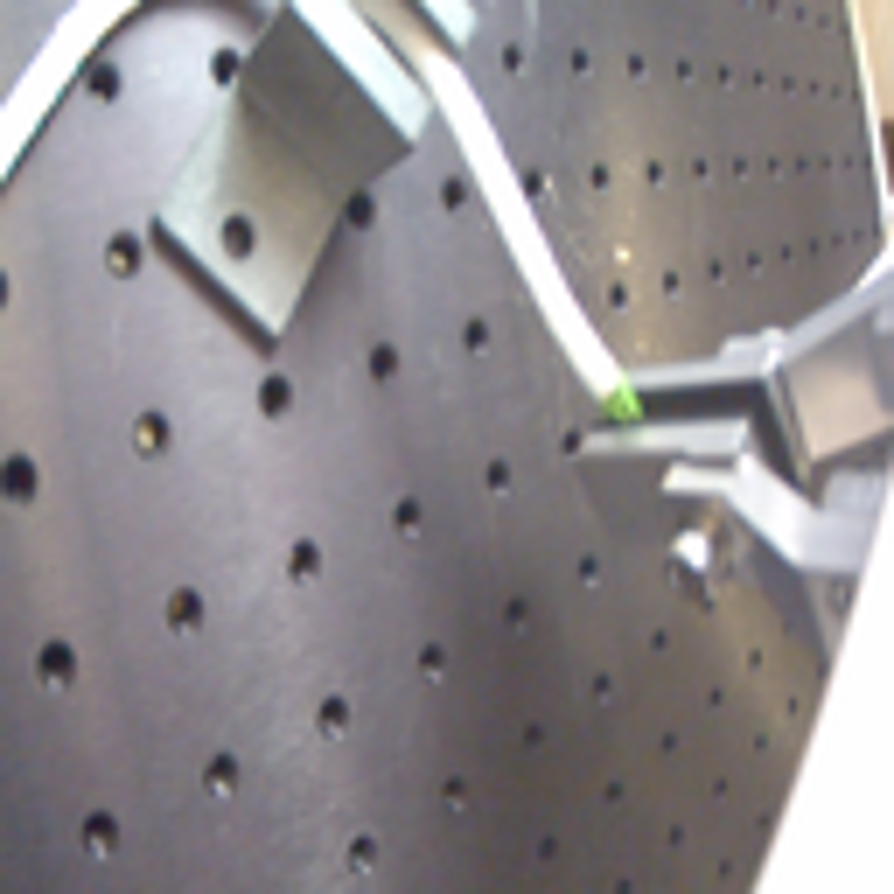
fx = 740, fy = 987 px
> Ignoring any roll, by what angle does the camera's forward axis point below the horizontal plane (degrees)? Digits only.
55
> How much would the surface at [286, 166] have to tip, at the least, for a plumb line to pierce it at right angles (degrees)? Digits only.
1
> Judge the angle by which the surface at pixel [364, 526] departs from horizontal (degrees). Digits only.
0
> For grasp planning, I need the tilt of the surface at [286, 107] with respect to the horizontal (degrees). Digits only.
88
